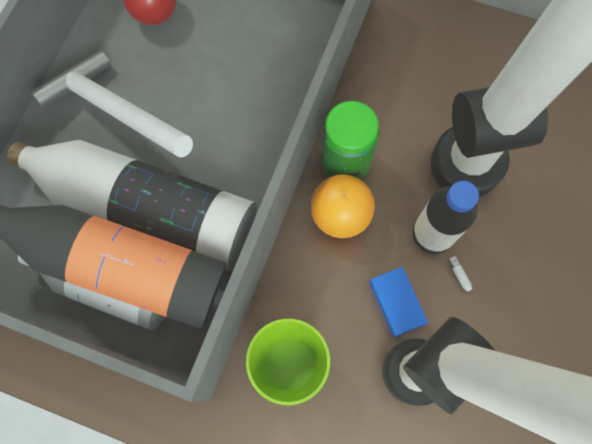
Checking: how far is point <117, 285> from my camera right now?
Roughly 587 millimeters.
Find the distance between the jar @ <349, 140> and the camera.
Roughly 654 millimeters.
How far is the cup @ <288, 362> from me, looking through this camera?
Roughly 688 millimeters.
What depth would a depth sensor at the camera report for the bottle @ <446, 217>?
Roughly 616 millimeters.
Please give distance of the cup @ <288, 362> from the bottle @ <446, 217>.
Roughly 253 millimeters.
